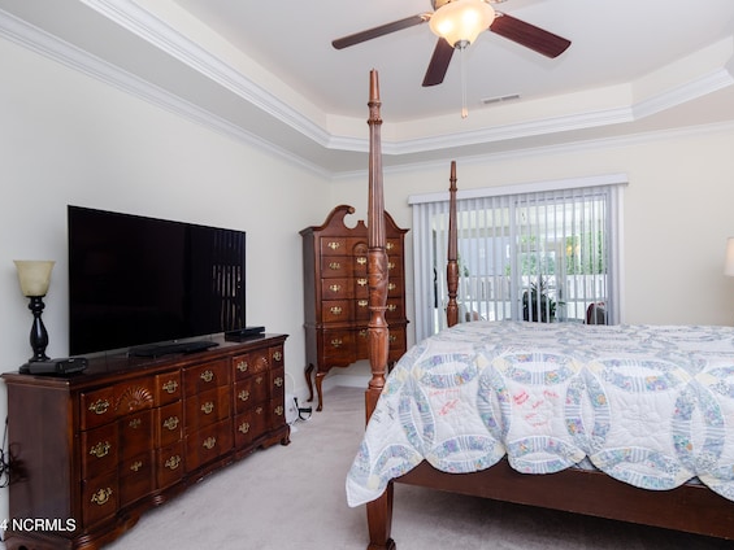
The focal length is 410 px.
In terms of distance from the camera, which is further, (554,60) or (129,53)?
(554,60)

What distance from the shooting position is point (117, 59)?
2.33 metres

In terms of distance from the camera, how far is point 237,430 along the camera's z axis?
2.65m

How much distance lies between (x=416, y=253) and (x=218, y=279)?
2348mm

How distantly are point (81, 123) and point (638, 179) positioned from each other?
4333 mm

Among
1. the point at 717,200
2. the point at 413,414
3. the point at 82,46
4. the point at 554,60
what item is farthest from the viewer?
the point at 717,200

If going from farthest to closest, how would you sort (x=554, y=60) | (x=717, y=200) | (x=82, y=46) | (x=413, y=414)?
(x=717, y=200) > (x=554, y=60) > (x=82, y=46) > (x=413, y=414)

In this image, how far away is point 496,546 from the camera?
5.94ft

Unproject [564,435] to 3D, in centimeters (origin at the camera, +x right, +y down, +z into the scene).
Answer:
(75, 60, 153)

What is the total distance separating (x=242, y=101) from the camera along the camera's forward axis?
9.53 ft

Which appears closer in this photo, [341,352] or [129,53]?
[129,53]

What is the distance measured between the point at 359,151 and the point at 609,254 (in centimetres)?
260

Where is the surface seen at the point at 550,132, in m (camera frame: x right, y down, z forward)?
(1.65, -1.28, 3.66)

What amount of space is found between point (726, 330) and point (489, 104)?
2550mm

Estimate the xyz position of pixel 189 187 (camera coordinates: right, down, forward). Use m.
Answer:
(-1.26, -0.62, 2.96)

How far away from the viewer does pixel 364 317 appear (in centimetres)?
410

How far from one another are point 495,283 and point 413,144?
65.0 inches

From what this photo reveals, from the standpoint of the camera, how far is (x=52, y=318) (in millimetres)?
2128

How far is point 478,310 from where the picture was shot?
4.33m

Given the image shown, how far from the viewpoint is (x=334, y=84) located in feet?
11.0

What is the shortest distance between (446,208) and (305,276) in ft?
5.50

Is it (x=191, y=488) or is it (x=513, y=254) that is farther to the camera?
(x=513, y=254)

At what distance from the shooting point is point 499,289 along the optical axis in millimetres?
4225
